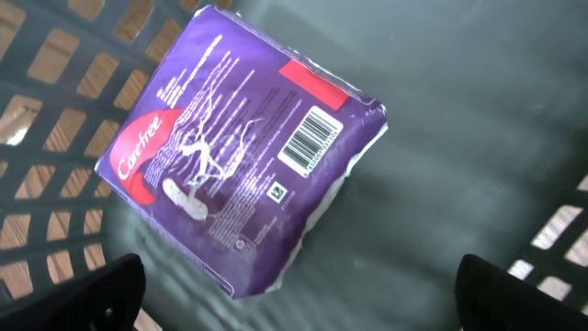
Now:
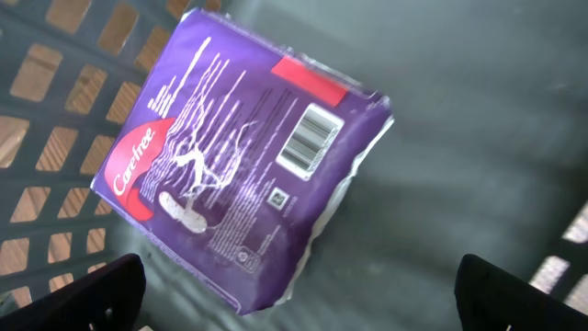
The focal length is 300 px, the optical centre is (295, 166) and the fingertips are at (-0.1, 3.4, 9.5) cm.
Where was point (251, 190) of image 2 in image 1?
[252, 182]
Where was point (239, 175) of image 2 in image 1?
[241, 167]
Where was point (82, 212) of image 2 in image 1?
[82, 193]
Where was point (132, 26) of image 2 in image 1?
[147, 17]
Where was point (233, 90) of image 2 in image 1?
[241, 87]
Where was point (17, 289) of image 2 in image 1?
[17, 263]
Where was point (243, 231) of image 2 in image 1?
[242, 220]
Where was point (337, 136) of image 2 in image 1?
[336, 138]
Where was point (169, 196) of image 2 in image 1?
[173, 183]
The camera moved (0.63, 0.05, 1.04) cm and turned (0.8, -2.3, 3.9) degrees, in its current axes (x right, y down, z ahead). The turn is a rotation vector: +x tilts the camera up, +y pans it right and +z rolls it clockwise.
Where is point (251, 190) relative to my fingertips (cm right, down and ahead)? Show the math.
Match in image 1: (252, 182)
Lens distortion: small
Without the rotation = (252, 182) rotated by (-0.8, 2.3, -3.9) degrees = (266, 189)
Shift in x = 266 - 251 = 15 px
Pixels from centre = 266 - 295 = -29 px
Depth = (focal length × move right - pixels from centre × move ahead) / shift = (300 × 0.63 - (-29) × 1.04) / 15 = (189 - (-30.16)) / 15 = 219.16 / 15 = 14.6 cm
Right of the camera = (x - centre x) × depth / focal length = (251 - 295) × 14.6 / 300 = -2.1 cm
Down from the camera = (y - centre y) × depth / focal length = (190 - 166) × 14.6 / 300 = 1.2 cm
From the fingertips = (right, down, depth) - fingertips = (-2.1, 1.2, 14.6) - (-0.1, 3.4, 9.5) = (-2.0, -2.2, 5.1) cm
Is that point where the fingertips would close? no
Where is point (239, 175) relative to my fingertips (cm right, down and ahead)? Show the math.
Match in image 1: (241, 167)
Lens distortion: small
Without the rotation = (241, 167) rotated by (-0.8, 2.3, -3.9) degrees = (254, 174)
Shift in x = 254 - 239 = 15 px
Pixels from centre = 254 - 295 = -41 px
Depth = (focal length × move right - pixels from centre × move ahead) / shift = (300 × 0.63 - (-41) × 1.04) / 15 = (189 - (-42.64)) / 15 = 231.64 / 15 = 15.4 cm
Right of the camera = (x - centre x) × depth / focal length = (239 - 295) × 15.4 / 300 = -2.9 cm
Down from the camera = (y - centre y) × depth / focal length = (175 - 166) × 15.4 / 300 = 0.5 cm
From the fingertips = (right, down, depth) - fingertips = (-2.9, 0.5, 15.4) - (-0.1, 3.4, 9.5) = (-2.8, -2.9, 5.9) cm
Is that point where the fingertips would close? no
